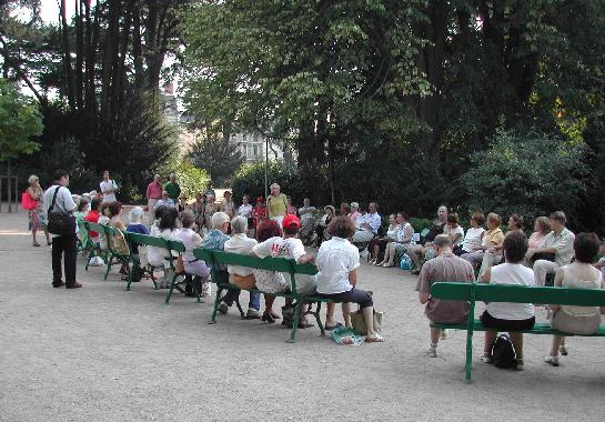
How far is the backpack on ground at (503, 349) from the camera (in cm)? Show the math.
Opposite edges: (503, 334), (503, 369)
Real size ~ 31.3 cm
Size in the image = 369 - 334 = 35 px
Focal length ~ 810 px
Depth = focal length * real size / size in the image = 810 * 31.3 / 35 = 724.4 cm
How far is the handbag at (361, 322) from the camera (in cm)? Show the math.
Opposite edges: (351, 320), (382, 320)
Real size ~ 32.1 cm
Size in the image = 382 - 351 = 31 px
Depth = focal length * real size / size in the image = 810 * 32.1 / 31 = 838.7 cm
